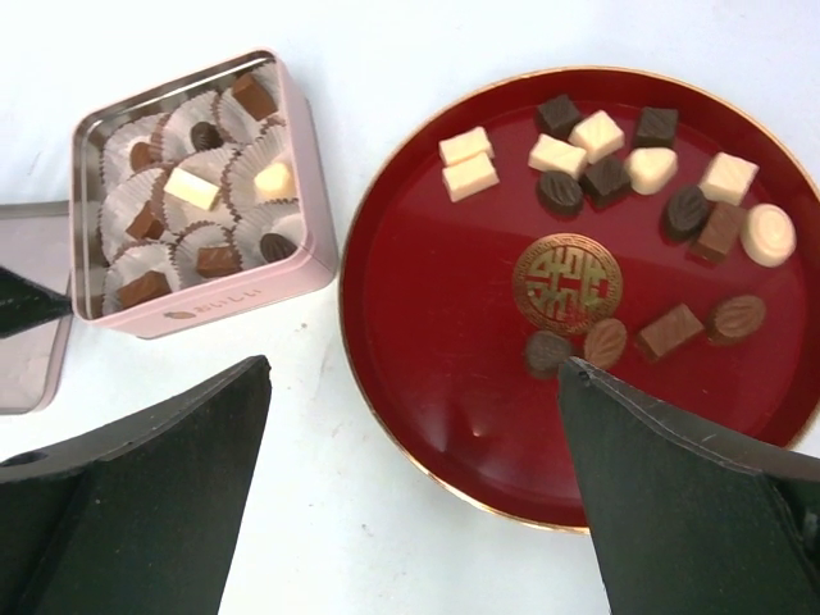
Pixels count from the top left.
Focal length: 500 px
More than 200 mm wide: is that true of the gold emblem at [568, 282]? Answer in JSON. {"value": false}
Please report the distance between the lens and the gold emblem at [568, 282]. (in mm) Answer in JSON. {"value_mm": 329}
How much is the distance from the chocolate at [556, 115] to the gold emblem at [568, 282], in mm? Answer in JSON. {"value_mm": 117}
